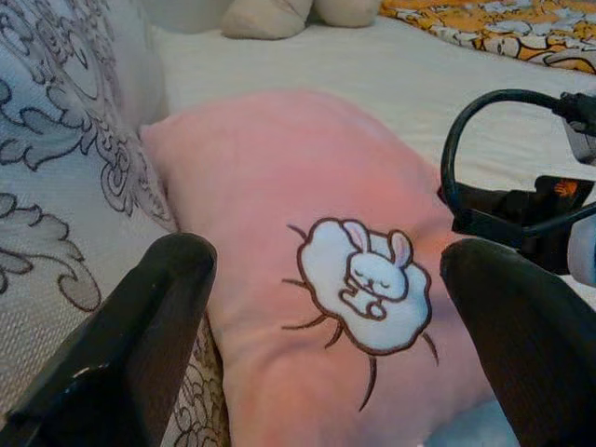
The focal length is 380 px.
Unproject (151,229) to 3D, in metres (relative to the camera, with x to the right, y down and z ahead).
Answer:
(-0.083, 0.003, 0.212)

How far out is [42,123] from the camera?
15.7 centimetres

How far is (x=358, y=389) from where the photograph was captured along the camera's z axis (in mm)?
183

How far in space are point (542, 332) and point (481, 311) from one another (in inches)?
0.75

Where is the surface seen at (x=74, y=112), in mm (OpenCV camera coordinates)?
(-110, -54, 183)

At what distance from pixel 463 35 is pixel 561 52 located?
274 millimetres

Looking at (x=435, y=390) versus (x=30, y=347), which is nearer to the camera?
(x=30, y=347)

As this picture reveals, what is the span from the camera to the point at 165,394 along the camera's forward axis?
0.07 meters

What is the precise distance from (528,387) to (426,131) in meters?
0.60

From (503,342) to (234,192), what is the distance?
0.21 meters

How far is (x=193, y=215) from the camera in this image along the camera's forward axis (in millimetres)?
273

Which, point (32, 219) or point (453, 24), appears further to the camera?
point (453, 24)

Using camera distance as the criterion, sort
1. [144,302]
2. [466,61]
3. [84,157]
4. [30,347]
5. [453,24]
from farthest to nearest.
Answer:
[453,24]
[466,61]
[84,157]
[30,347]
[144,302]

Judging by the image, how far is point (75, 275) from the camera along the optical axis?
0.14 metres

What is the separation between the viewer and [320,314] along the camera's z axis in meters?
0.20

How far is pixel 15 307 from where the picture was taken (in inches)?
4.58

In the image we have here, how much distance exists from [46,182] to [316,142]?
0.620 ft

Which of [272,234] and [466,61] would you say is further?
[466,61]

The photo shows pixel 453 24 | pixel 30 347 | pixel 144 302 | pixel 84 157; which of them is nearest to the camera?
pixel 144 302

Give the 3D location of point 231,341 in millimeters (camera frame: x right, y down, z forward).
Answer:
(-38, 64, 207)

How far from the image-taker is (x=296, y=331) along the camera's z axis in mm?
193

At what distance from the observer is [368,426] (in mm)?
180

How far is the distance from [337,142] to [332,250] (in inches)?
4.41
